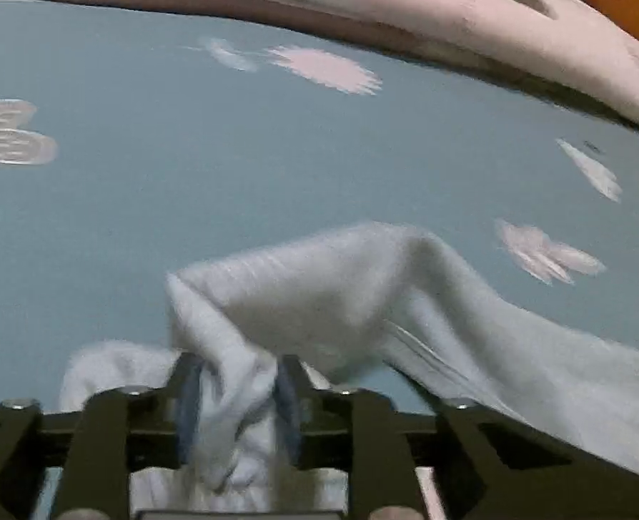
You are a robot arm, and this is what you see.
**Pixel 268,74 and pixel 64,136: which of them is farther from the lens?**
pixel 268,74

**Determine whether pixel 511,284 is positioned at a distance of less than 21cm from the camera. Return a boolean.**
false

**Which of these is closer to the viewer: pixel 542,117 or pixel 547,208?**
pixel 547,208

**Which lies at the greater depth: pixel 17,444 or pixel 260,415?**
pixel 260,415

